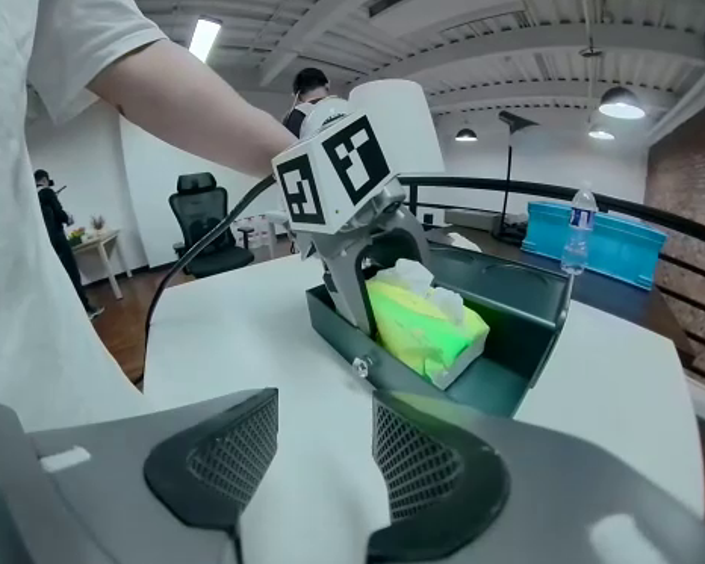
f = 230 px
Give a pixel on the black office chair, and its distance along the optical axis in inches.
195,197, 63.4 inches
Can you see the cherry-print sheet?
Nope.
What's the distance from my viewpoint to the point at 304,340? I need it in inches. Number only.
11.1
